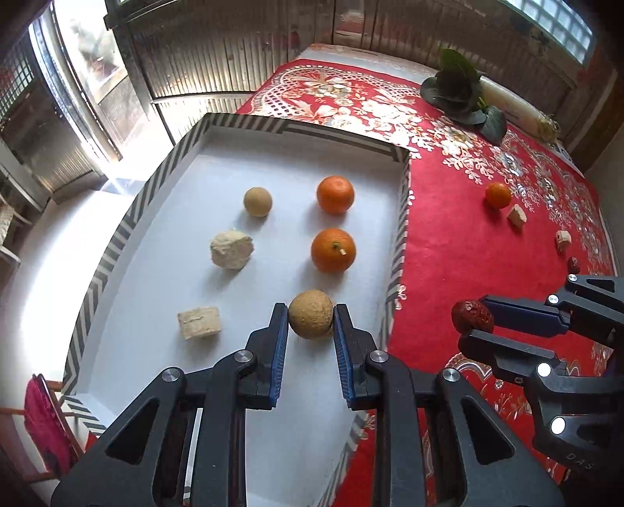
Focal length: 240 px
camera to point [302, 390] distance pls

14.8 cm

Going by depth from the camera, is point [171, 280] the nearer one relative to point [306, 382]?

no

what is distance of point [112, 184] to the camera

126.5 cm

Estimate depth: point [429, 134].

26.8 cm

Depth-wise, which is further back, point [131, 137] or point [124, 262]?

point [131, 137]

